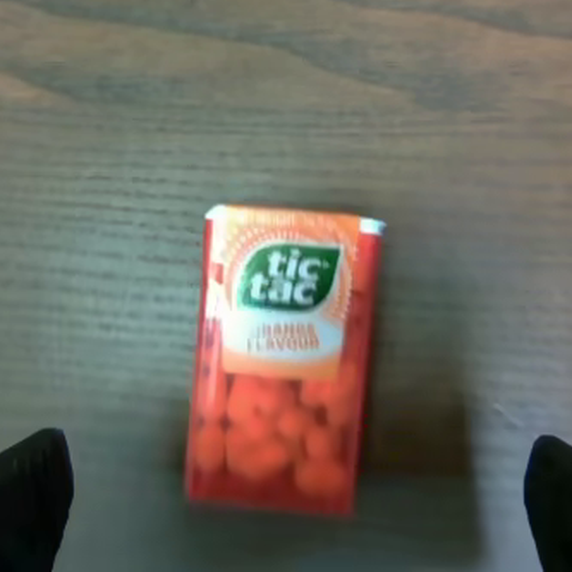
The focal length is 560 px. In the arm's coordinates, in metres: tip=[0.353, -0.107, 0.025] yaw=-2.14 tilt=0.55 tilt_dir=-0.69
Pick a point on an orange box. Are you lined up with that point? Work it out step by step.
Orange box: pixel (286, 358)
Spot straight below the gripper: (287, 450)
Error right in the picture ≈ -0.001 m
Error up in the picture ≈ 0.017 m
Picture right, in the arm's axes = (cos(yaw), sin(yaw)) = (cos(-2.14), sin(-2.14)) = (-0.539, -0.842)
Picture up, in the arm's axes = (-sin(yaw), cos(yaw)) = (0.842, -0.539)
Move = error right · picture right + error up · picture up = -0.001 · (-0.539, -0.842) + 0.017 · (0.842, -0.539) = (0.015, -0.008) m
Goal = tip + move = (0.353, -0.107) + (0.015, -0.008) = (0.368, -0.115) m
Length of the move = √(0.015² + (-0.008)²) = 0.017 m
Lined up (within 0.02 m)? 0.017 < 0.02, so yes
